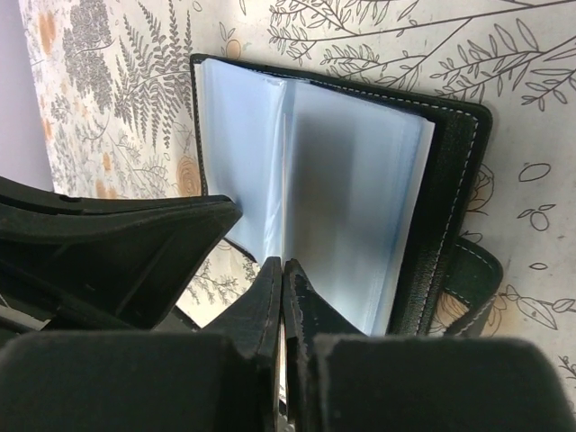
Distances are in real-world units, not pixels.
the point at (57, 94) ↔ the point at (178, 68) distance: 331 mm
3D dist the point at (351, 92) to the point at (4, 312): 152 mm
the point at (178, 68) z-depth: 241 mm
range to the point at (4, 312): 141 mm
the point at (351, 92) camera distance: 145 mm
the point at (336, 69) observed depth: 152 mm
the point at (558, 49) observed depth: 98 mm
